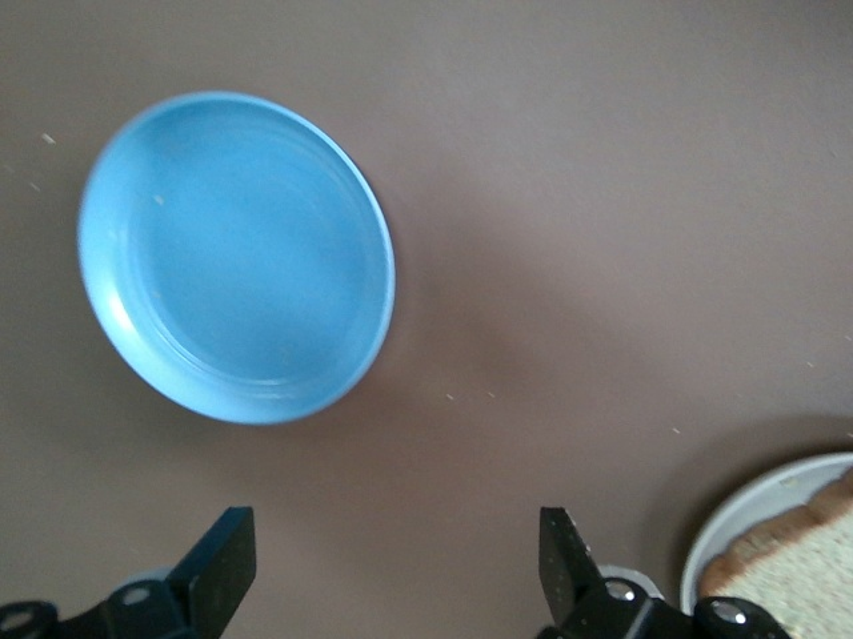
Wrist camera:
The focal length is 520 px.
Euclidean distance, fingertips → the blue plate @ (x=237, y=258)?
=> Approximately 22.3 cm
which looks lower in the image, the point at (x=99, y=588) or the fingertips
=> The point at (x=99, y=588)
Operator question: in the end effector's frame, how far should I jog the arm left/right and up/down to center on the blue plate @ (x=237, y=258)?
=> Left: 11.2 cm; up: 9.0 cm
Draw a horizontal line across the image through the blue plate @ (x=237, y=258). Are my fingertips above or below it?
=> Below
